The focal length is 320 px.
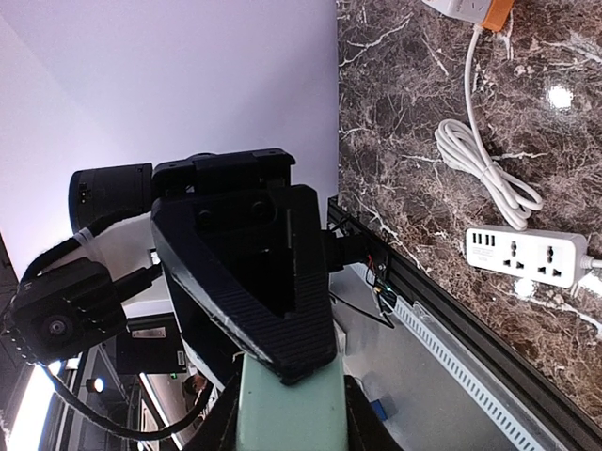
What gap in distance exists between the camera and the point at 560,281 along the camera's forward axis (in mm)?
240

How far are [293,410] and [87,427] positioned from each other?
4.669m

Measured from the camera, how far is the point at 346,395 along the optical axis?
0.078 metres

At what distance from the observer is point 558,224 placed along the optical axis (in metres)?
0.262

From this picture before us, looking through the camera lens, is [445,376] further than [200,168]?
Yes

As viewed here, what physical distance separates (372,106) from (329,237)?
0.278 metres

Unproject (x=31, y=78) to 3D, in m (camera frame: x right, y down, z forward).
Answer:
(-0.617, -0.351, 0.533)

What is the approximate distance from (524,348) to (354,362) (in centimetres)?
59.8

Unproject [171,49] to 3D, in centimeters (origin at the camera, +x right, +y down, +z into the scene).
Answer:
(-27.2, -40.0, 61.9)

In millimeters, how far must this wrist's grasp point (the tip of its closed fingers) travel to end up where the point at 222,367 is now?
43

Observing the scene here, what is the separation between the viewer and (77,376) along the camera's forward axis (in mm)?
589

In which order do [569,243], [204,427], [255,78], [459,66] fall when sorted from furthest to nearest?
[255,78] → [459,66] → [569,243] → [204,427]

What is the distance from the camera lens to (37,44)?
505 mm

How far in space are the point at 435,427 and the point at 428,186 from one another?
1.463 ft

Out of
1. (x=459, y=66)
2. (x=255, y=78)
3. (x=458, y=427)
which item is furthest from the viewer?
(x=255, y=78)

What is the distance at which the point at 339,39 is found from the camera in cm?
66.2

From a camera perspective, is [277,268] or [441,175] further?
[441,175]

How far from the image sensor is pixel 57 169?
640 mm

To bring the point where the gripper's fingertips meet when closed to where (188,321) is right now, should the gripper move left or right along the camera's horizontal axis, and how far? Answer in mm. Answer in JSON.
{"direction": "left", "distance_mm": 48}

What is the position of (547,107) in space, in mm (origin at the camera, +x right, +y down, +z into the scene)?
(268, -125, 248)

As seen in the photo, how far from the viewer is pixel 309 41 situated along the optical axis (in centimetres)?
69.4

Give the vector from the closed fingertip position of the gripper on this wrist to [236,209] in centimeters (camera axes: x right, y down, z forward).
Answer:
(-2.2, -5.8, 3.0)

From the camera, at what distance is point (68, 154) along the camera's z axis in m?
0.636

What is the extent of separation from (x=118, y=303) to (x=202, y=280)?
0.063 m

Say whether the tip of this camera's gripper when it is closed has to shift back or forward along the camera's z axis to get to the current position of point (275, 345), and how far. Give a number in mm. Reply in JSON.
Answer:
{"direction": "back", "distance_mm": 18}

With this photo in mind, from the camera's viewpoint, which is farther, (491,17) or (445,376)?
(445,376)

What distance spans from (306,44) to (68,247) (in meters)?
0.739
